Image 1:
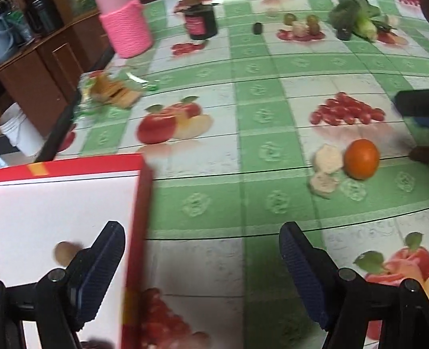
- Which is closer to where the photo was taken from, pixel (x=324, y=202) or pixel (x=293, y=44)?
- pixel (x=324, y=202)
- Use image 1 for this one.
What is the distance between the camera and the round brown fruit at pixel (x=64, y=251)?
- 6.6 in
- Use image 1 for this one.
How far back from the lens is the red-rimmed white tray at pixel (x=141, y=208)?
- 7.4 in
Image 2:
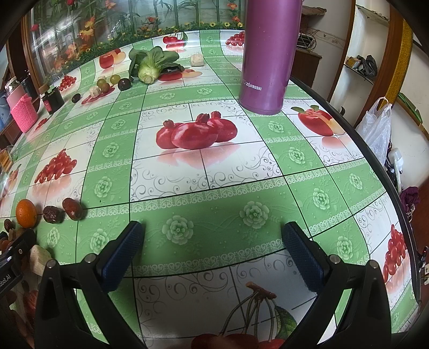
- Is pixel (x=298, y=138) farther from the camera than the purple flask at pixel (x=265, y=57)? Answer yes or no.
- yes
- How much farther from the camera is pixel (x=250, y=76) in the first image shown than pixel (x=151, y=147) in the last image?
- 5.5 in
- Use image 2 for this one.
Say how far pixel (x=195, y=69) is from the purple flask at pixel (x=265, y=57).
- 8.4 in
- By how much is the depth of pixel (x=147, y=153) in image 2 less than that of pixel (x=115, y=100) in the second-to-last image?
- 6.3 in
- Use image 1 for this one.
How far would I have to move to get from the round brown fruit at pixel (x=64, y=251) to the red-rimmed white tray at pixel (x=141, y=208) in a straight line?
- 3.0 in
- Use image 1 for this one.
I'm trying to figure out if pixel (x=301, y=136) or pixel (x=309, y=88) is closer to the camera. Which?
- pixel (x=301, y=136)
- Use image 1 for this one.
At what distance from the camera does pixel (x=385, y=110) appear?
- 8.9 in
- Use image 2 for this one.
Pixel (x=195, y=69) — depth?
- 11.9 in
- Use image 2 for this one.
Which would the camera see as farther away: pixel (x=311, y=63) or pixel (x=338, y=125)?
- pixel (x=311, y=63)
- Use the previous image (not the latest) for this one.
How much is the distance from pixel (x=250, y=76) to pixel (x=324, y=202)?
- 7.6 in
